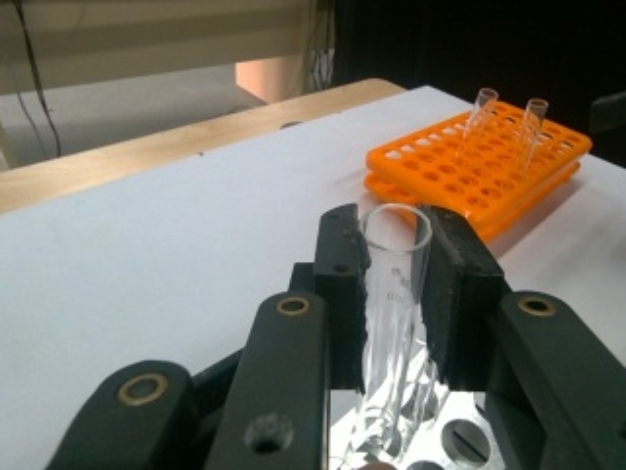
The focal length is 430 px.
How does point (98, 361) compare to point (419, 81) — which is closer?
point (98, 361)

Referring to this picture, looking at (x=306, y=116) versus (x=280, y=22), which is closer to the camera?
(x=306, y=116)

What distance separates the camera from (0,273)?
303 millimetres

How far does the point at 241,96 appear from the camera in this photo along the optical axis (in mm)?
2249

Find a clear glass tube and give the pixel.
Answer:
(396, 294)

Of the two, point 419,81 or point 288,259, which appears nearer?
point 288,259

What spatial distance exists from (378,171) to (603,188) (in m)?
0.282

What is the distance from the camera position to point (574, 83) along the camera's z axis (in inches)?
39.84

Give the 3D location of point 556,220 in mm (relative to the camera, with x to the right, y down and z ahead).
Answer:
(239, -14, 398)

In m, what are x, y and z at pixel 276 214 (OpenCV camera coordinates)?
(-0.031, -0.018, 0.377)

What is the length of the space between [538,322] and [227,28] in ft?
5.858

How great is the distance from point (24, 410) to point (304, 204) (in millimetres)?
244

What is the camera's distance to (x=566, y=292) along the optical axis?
0.321 metres

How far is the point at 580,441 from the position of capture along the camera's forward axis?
0.046m

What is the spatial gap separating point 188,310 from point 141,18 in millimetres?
1453

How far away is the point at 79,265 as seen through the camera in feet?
1.027

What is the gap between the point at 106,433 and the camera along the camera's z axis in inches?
2.09

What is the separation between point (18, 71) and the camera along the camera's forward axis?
128.7 cm
